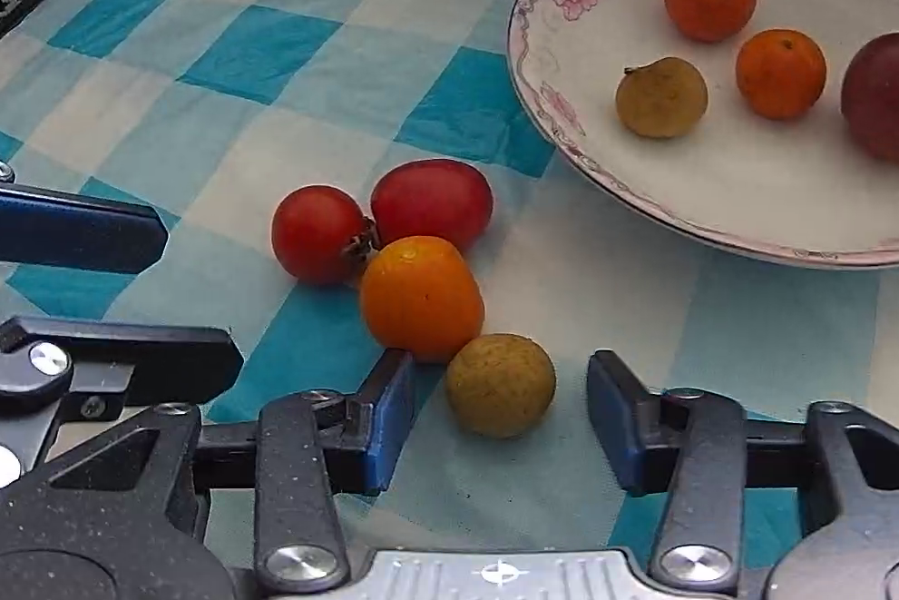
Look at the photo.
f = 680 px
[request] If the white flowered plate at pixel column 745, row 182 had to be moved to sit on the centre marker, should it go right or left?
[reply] left
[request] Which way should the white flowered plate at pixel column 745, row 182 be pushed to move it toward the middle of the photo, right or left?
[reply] left
